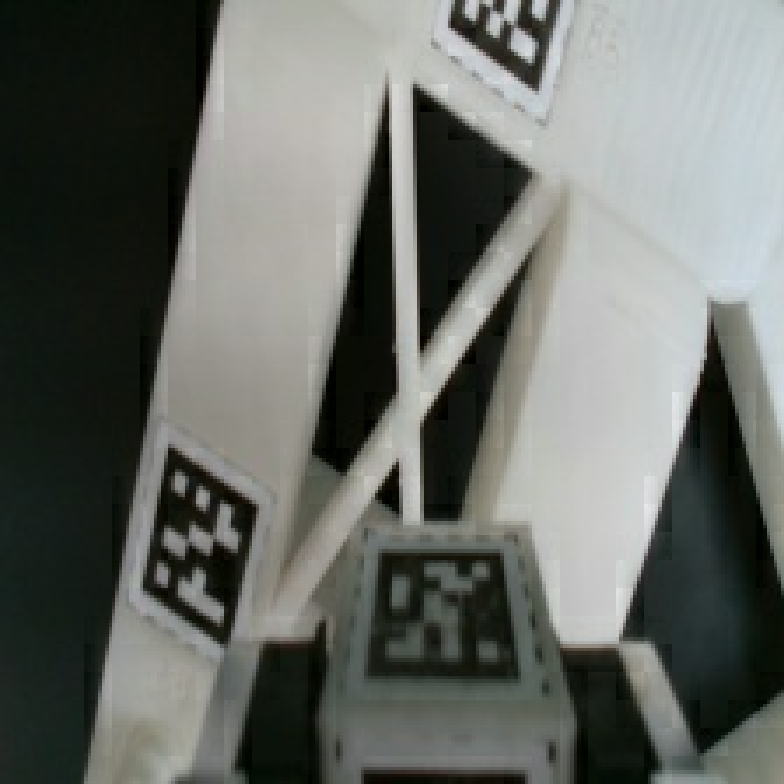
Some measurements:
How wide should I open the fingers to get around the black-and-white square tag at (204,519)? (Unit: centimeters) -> 2.7 cm
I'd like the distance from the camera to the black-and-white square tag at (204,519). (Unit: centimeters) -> 12.4 cm
